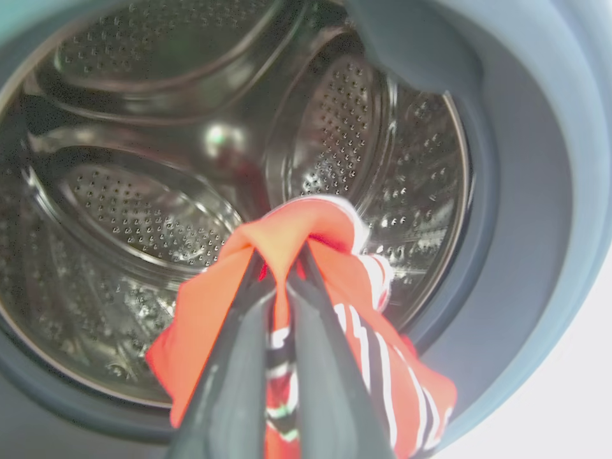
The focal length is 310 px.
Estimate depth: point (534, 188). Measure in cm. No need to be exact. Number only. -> 17
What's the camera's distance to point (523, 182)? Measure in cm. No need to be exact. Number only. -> 18
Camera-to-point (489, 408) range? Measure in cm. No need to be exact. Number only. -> 22
